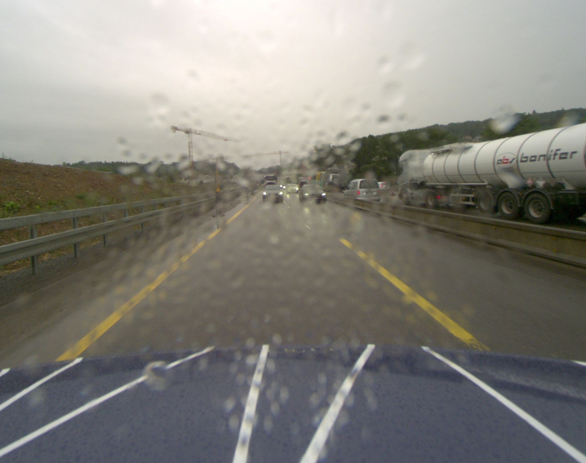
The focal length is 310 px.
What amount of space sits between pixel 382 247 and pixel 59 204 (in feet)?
52.3

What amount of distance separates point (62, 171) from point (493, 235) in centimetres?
2338

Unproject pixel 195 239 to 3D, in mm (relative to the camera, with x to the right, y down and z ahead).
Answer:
(-3220, 253, 9966)

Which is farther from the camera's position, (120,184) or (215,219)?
(120,184)

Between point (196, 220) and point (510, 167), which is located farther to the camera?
point (196, 220)

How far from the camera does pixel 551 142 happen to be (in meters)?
10.9

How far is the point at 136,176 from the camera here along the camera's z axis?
99.1ft

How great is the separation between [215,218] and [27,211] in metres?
8.19

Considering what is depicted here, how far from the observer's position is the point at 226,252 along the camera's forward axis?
787 centimetres

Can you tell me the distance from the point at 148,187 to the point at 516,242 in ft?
98.6

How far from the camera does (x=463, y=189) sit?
58.8 feet

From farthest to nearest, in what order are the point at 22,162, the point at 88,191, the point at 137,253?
the point at 88,191, the point at 22,162, the point at 137,253

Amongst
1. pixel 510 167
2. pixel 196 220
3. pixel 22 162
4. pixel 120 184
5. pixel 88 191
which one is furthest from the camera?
pixel 120 184

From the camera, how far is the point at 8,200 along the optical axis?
12.5m

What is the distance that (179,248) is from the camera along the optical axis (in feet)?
27.7

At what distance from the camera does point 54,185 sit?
53.9 ft

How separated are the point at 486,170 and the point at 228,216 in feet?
39.7

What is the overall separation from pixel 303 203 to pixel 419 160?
349 inches

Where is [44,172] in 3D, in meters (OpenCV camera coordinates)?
(-15.05, -3.45, 17.19)

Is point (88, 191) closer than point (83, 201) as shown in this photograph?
No

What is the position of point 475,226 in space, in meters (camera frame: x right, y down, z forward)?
(4.51, -0.18, 8.29)

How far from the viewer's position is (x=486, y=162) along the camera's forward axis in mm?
13781

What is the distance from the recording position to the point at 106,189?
21.2 metres
